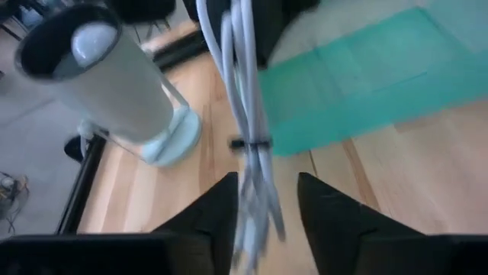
the white lamp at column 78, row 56 lateral offset from jaws = Left by 20 cm.
vertical end effector jog to the white lamp in wrist frame = Up by 5 cm.
